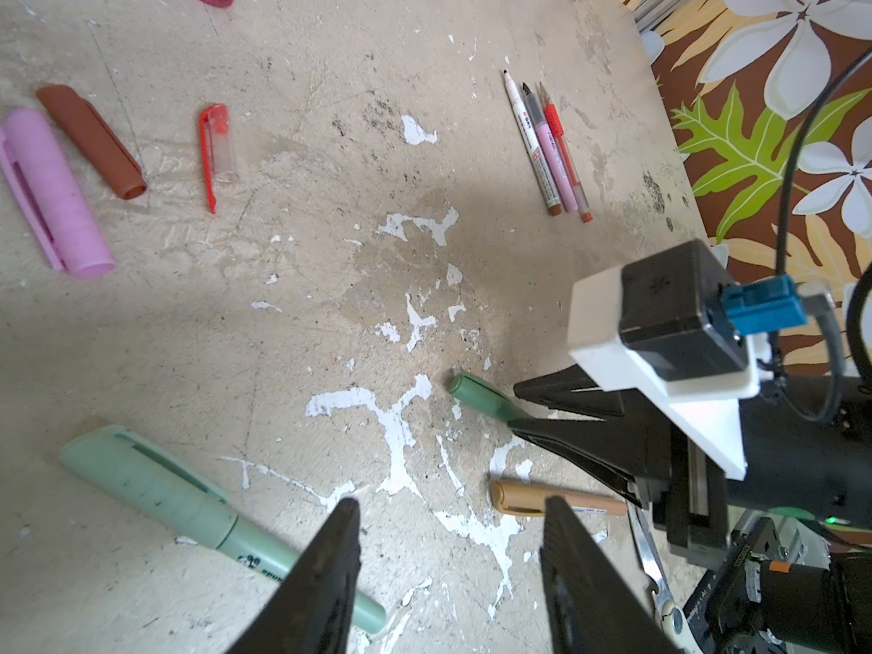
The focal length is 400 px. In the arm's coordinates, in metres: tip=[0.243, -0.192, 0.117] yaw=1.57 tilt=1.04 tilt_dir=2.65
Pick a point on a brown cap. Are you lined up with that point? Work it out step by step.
Brown cap: at (73, 112)
Spot straight below the gripper: (302, 500)
Error right in the image ≈ -0.108 m
Error up in the image ≈ 0.127 m
Image right, in the arm's axes = (cos(yaw), sin(yaw)) = (cos(1.57), sin(1.57)) = (0.001, 1.000)
Image up, in the arm's axes = (-sin(yaw), cos(yaw)) = (-1.000, 0.001)
Move = error right × image right + error up × image up = -0.108 × (0.001, 1.000) + 0.127 × (-1.000, 0.001) = (-0.127, -0.108) m
Target = tip + move = (0.243, -0.192) + (-0.127, -0.108) = (0.116, -0.300) m
Distance to move = √((-0.127)² + (-0.108)²) = 0.167 m
Lined up (within 0.02 m)? 0.167 ≥ 0.02, so no
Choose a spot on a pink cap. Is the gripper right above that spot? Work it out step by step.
Pink cap: at (30, 153)
Spot straight below the gripper: (302, 500)
Error right in the image ≈ -0.114 m
Error up in the image ≈ 0.107 m
Image right, in the arm's axes = (cos(yaw), sin(yaw)) = (cos(1.57), sin(1.57)) = (0.001, 1.000)
Image up, in the arm's axes = (-sin(yaw), cos(yaw)) = (-1.000, 0.001)
Move = error right × image right + error up × image up = -0.114 × (0.001, 1.000) + 0.107 × (-1.000, 0.001) = (-0.107, -0.114) m
Target = tip + move = (0.243, -0.192) + (-0.107, -0.114) = (0.136, -0.306) m
Distance to move = √((-0.107)² + (-0.114)²) = 0.156 m
Lined up (within 0.02 m)? 0.156 ≥ 0.02, so no
